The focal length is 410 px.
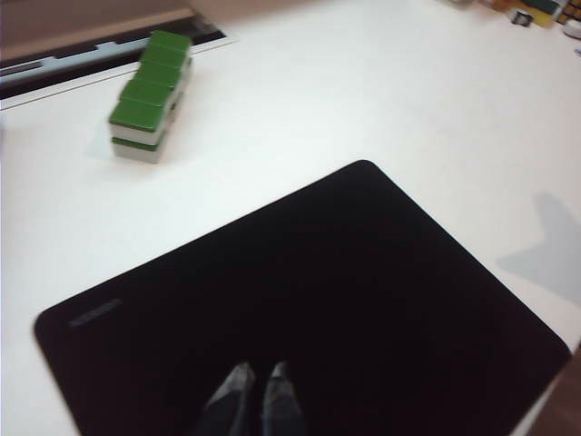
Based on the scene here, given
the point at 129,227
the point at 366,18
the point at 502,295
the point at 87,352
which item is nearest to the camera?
the point at 87,352

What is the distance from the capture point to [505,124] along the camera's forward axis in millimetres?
599

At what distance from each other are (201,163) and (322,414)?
0.27 meters

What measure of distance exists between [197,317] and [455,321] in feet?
0.75

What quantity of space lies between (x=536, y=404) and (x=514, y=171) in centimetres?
29.9

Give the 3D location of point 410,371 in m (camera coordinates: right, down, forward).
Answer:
(0.091, 0.124, 0.336)

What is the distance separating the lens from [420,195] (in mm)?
473

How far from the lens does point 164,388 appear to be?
0.29m

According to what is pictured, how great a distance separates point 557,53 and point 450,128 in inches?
16.44

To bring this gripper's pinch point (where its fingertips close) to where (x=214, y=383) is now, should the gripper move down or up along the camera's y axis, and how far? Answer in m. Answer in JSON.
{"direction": "down", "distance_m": 0.081}

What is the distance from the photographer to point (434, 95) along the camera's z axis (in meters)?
0.61

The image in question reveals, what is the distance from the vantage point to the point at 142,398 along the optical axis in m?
0.28

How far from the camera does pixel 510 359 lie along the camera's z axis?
0.36 metres

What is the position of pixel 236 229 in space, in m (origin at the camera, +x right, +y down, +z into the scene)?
(-0.058, 0.010, 0.387)

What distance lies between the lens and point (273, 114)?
0.51m

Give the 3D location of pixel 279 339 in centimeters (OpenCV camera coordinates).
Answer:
(-1.5, 9.6, 33.0)

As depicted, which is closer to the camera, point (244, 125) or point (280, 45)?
point (244, 125)

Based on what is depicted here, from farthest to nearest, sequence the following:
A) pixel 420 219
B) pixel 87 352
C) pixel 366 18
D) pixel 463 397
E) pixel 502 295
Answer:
pixel 366 18, pixel 420 219, pixel 502 295, pixel 463 397, pixel 87 352

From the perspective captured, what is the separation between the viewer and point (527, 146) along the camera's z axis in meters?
0.57

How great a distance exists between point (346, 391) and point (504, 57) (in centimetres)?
67.4

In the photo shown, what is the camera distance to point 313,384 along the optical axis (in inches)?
12.36

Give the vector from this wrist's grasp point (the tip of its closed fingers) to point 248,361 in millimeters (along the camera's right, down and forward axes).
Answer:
(-29, 70, 220)

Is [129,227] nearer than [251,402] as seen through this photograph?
No

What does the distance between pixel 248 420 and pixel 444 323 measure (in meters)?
0.19

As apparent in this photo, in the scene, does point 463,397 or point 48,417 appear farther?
point 463,397

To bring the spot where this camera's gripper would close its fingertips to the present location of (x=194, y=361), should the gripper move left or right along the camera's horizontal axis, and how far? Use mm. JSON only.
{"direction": "left", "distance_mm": 67}

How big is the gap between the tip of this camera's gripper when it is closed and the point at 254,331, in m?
0.24
